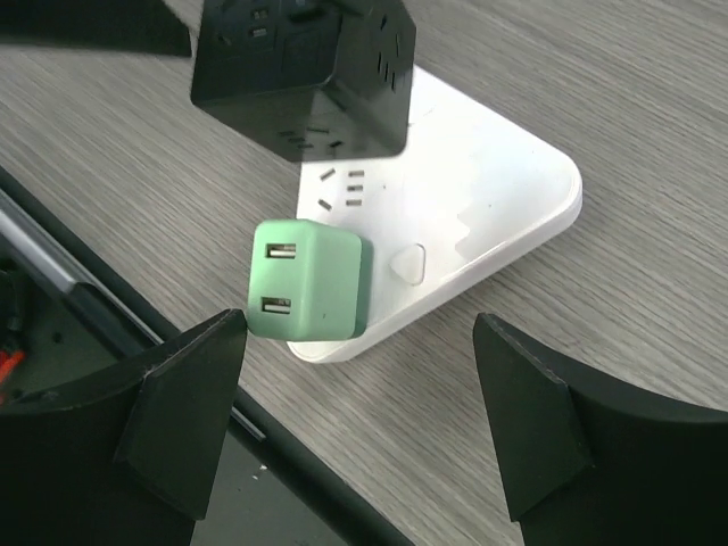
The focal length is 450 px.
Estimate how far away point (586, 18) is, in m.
0.21
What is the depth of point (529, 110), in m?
0.21
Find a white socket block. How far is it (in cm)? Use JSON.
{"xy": [479, 192], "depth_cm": 16.8}
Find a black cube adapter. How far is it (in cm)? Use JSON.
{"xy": [309, 79], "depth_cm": 13.4}
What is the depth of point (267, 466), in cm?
22.3
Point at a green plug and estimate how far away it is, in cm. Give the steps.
Location: (309, 289)
Edge pixels: (304, 340), (315, 222)
Span in pixels = √((315 − 304)² + (340 − 222)²) = 119 px
True span ≈ 3.9 cm
Depth = focal length × true span / span in pixels = 450 × 3.9 / 119 = 14.7 cm
